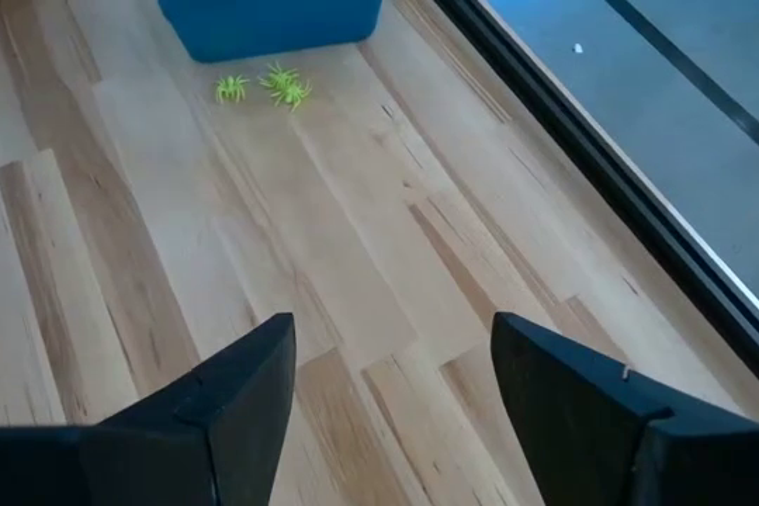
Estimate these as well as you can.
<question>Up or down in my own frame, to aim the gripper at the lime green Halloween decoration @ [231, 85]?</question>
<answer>up</answer>
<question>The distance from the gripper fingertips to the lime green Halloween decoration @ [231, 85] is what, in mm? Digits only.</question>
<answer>339</answer>
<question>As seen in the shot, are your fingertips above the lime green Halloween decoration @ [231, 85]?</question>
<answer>no</answer>
